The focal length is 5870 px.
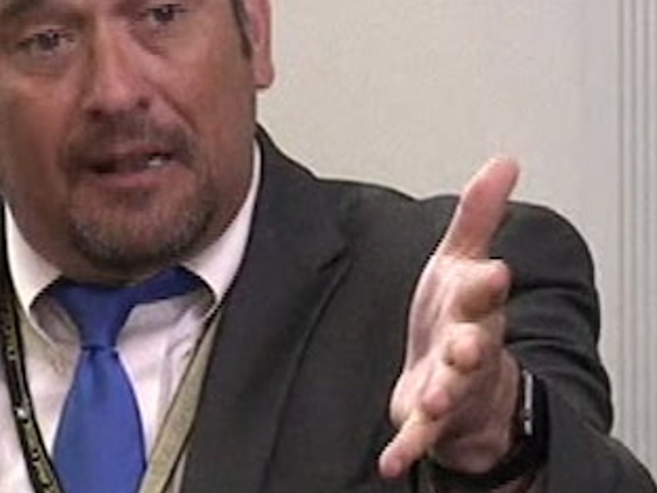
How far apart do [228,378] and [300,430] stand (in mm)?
68

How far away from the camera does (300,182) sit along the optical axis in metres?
4.61

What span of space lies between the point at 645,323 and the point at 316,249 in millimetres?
775

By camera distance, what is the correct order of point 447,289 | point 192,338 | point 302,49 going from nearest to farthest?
1. point 447,289
2. point 192,338
3. point 302,49

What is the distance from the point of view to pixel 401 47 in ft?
18.2

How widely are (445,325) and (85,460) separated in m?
0.72

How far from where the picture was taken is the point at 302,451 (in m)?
4.44

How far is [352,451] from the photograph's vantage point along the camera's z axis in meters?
4.44

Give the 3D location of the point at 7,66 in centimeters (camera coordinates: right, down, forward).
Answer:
(-25, -14, 450)

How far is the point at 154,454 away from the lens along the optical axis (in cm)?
446

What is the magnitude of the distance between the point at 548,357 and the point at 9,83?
474 mm

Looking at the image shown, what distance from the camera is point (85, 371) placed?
4547 mm

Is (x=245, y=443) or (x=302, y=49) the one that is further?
(x=302, y=49)

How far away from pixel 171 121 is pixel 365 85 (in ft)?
3.88

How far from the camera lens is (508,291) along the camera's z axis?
4.13 metres

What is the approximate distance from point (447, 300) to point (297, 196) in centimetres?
74

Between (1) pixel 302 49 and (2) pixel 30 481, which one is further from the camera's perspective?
(1) pixel 302 49

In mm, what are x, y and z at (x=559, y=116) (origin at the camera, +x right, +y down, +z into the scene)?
(212, -119, 5385)

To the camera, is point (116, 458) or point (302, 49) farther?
point (302, 49)

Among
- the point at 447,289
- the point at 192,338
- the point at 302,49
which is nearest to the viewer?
the point at 447,289

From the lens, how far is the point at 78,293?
181 inches

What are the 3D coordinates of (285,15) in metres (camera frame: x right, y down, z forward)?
(-0.04, -0.22, 5.63)

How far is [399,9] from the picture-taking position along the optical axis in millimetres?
5534
